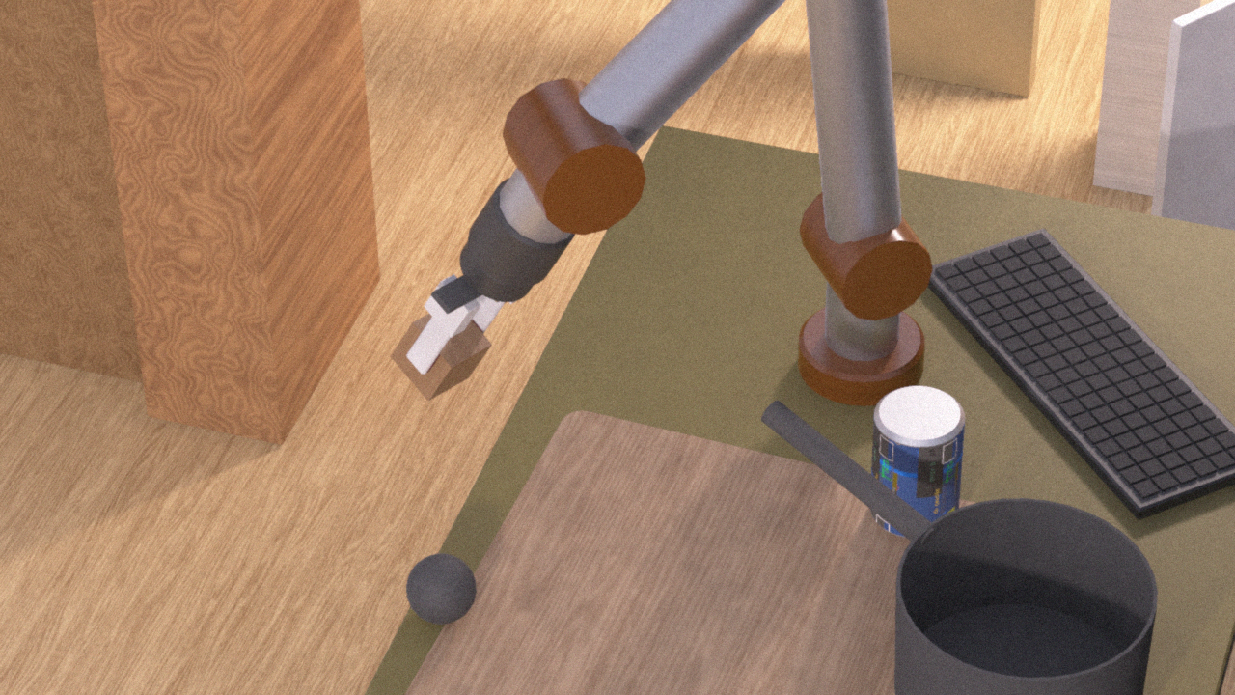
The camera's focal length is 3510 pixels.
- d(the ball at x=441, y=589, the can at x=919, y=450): 0.40 metres
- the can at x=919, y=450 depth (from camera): 2.84 metres
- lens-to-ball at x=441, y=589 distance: 2.80 metres
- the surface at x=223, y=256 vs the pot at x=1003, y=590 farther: the surface at x=223, y=256
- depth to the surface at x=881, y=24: 2.80 metres
